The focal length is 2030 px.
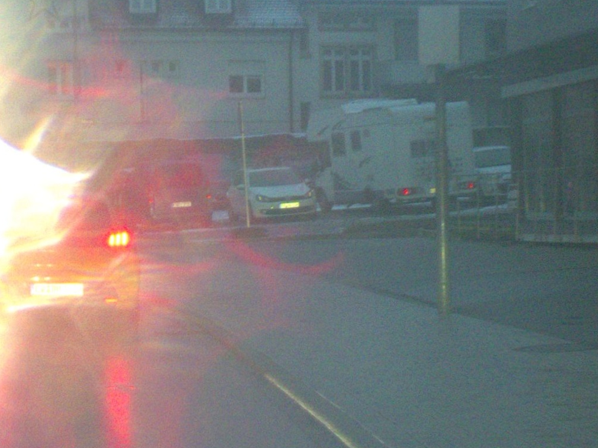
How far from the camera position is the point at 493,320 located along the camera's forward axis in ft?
66.1

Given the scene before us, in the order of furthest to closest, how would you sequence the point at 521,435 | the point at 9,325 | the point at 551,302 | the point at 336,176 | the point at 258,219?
1. the point at 336,176
2. the point at 258,219
3. the point at 551,302
4. the point at 9,325
5. the point at 521,435

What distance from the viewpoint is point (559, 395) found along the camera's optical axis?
1347cm

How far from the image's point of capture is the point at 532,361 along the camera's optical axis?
1558 centimetres

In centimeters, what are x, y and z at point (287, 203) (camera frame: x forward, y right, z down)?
(5200, -29, -53)

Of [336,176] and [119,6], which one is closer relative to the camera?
[336,176]

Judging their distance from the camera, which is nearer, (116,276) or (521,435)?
(521,435)

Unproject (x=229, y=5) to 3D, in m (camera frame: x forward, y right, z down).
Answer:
(75.48, -2.58, -8.11)

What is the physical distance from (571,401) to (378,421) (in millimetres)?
1397

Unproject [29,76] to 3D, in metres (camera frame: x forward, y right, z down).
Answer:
(72.46, -9.66, -5.26)

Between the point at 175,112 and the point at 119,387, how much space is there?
182ft

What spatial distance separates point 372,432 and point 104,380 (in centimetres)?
736

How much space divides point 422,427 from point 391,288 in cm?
1369

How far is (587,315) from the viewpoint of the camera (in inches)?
799

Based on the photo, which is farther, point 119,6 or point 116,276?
point 119,6

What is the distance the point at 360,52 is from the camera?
78319mm

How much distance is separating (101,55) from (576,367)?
59.8 metres

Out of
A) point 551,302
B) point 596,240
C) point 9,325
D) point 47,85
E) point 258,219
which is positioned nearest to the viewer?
point 9,325

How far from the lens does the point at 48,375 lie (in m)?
19.1

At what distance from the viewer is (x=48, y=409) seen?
19154 millimetres

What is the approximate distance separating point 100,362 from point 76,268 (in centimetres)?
92

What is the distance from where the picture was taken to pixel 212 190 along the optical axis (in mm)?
51780

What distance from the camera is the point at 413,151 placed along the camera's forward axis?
51.4m
